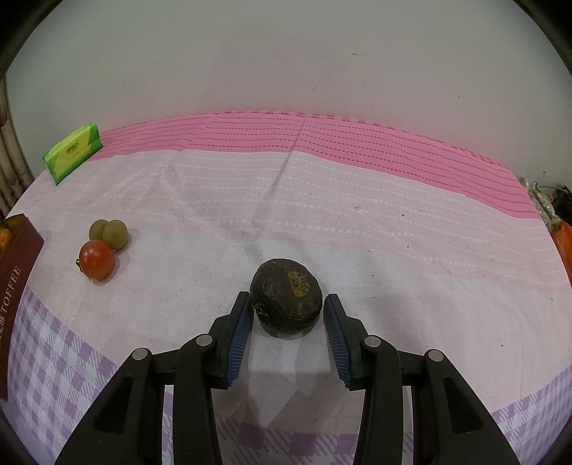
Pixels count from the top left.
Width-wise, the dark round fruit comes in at 3.6 cm.
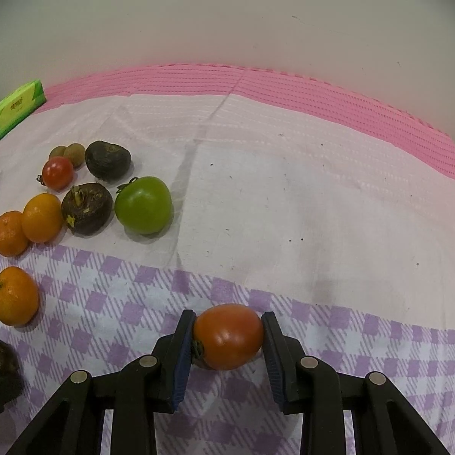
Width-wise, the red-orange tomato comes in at 3.2 cm.
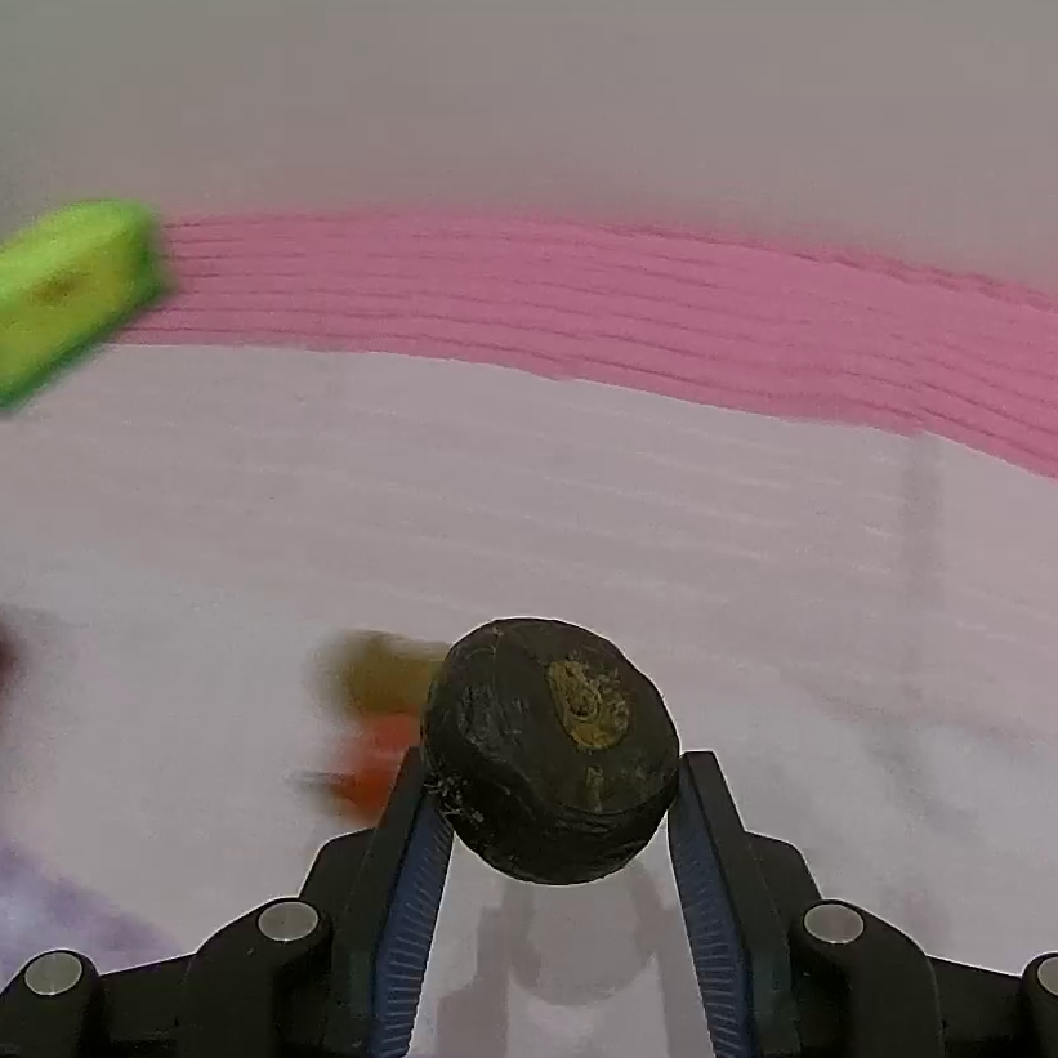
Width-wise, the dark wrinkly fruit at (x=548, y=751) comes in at 4.0 cm.
